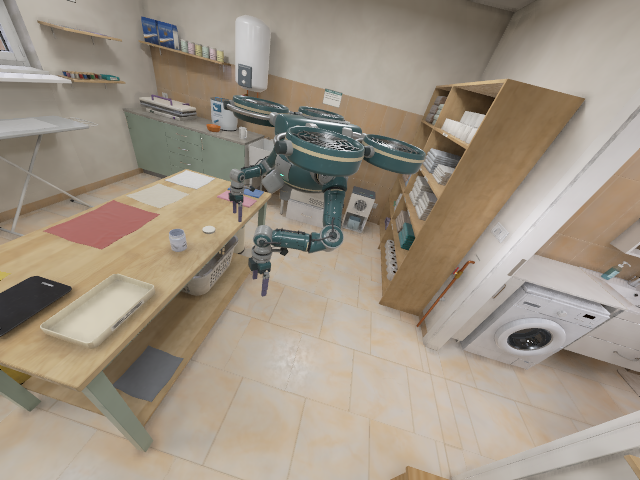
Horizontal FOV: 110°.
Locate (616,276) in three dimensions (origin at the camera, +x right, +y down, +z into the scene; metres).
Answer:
(2.577, 0.317, 1.960)

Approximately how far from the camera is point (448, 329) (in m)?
1.862

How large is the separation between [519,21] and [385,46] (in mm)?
1207

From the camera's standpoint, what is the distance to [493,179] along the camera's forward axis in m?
1.499

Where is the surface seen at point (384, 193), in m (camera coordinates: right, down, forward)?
(0.985, -0.710, 3.444)

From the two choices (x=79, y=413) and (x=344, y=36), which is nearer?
(x=79, y=413)

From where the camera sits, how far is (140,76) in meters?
2.997

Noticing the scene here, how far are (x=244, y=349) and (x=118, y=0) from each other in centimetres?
397.5

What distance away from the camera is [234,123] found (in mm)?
3076

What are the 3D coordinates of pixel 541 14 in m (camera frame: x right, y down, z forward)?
(1.762, -1.794, 1.794)

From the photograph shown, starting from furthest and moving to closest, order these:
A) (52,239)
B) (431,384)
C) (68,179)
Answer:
(68,179), (431,384), (52,239)

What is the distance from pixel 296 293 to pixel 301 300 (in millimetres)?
94

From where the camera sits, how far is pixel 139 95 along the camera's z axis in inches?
120.36

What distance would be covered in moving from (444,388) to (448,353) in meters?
0.351

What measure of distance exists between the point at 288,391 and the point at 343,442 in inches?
17.29

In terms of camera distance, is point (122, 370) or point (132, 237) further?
point (122, 370)

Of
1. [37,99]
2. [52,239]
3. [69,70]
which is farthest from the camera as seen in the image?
[69,70]

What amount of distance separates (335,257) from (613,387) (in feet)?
9.528

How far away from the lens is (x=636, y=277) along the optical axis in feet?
6.172

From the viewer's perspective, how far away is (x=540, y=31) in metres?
1.745

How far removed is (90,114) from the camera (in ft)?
8.461

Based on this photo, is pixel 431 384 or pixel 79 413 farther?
pixel 431 384

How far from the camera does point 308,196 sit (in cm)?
304.9
